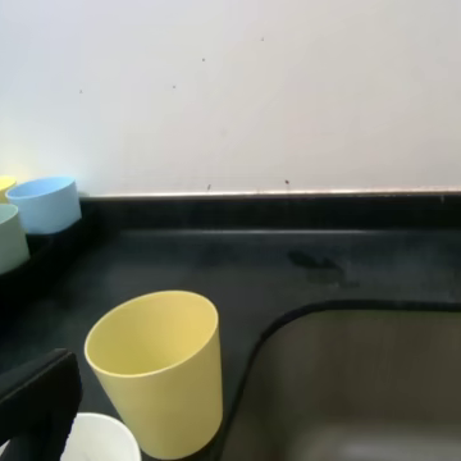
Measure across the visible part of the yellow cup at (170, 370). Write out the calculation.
Physical size ≈ 6.5 cm
Opposite edges: (114, 404), (218, 343)
Apparent size = √((218 - 114)² + (404 - 343)²) = 121 px
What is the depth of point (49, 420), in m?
0.086
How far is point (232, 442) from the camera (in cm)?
26.9
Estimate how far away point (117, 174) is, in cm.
53.5
